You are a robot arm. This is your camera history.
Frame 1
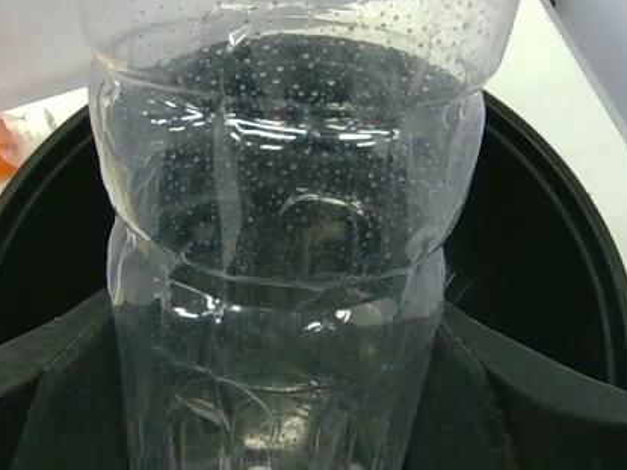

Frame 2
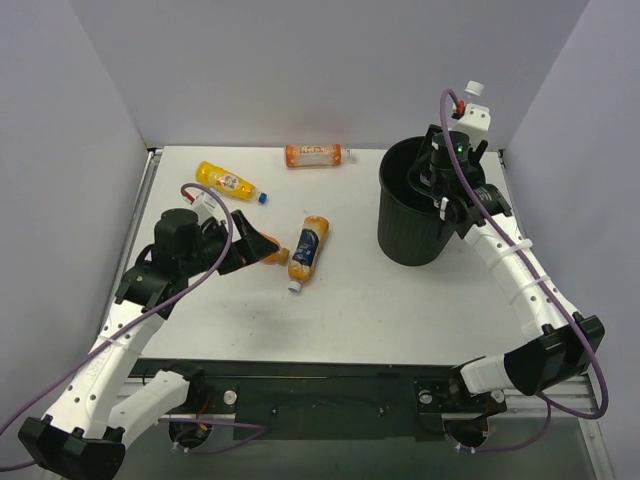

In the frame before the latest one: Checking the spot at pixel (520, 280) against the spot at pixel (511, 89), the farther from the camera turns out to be the spot at pixel (511, 89).
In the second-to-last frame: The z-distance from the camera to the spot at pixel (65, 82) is 55 cm.
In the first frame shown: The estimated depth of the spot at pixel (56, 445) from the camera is 9 cm.
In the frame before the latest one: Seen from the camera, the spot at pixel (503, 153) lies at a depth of 23 cm.
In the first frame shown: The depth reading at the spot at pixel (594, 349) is 20 cm.
